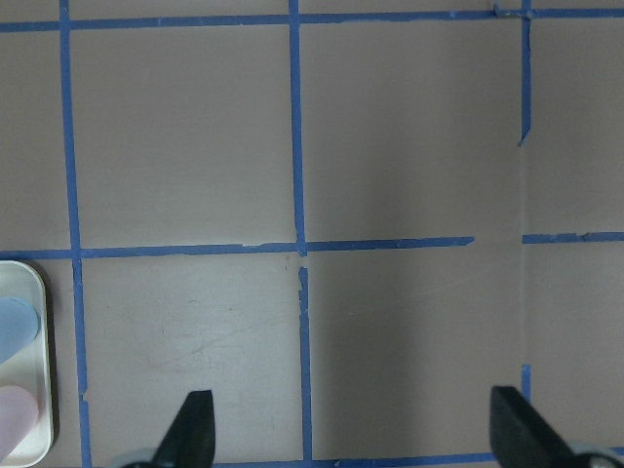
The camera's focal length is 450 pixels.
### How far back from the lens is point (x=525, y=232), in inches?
~19.2 inches.

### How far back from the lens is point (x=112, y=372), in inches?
~19.3 inches.

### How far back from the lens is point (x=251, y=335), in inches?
~19.3 inches.

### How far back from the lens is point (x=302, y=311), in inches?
~19.2 inches.

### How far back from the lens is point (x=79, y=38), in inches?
~18.6 inches.

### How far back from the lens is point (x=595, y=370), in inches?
~19.6 inches.

